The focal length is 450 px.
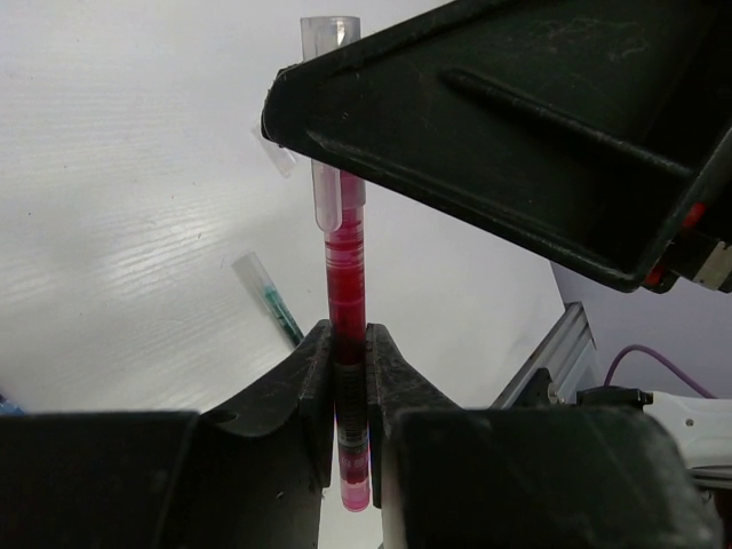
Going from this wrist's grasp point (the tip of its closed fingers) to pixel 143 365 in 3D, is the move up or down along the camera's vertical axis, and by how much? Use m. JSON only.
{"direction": "down", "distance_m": 0.031}

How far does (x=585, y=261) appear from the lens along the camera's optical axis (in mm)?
90

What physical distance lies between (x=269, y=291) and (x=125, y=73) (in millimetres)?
162

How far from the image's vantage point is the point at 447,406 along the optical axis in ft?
0.259

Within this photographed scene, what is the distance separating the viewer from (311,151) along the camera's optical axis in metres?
0.085

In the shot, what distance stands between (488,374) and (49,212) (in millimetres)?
436

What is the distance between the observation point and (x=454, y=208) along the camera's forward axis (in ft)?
0.294

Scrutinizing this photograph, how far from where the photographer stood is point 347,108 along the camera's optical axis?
83mm

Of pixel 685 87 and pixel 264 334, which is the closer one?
pixel 685 87

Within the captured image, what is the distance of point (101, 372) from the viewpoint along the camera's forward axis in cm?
23.5

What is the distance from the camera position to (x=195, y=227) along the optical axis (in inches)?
11.30

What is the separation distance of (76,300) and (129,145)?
0.320 feet

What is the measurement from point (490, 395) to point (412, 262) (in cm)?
18.5

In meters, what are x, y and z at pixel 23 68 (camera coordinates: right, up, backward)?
(-0.182, 0.112, -0.233)

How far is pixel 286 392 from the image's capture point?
8.6 centimetres

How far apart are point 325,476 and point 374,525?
0.913 ft

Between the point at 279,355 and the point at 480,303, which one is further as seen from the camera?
the point at 480,303

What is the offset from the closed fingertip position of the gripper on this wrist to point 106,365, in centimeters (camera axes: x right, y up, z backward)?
(-13.5, -2.9, -8.8)

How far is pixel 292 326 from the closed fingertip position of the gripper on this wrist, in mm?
180

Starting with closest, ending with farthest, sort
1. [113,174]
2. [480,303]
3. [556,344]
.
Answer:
1. [113,174]
2. [480,303]
3. [556,344]

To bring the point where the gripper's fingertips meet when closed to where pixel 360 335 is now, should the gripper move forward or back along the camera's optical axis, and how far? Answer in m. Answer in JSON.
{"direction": "back", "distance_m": 0.029}

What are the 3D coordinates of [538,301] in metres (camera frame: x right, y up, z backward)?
(0.243, -0.029, -0.643)

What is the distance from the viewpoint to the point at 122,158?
26.2 cm

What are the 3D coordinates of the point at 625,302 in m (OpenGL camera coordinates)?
(0.402, -0.034, -0.699)

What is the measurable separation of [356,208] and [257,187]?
0.239 m

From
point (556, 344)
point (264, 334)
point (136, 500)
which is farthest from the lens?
point (556, 344)

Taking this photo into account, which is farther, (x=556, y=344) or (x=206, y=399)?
(x=556, y=344)
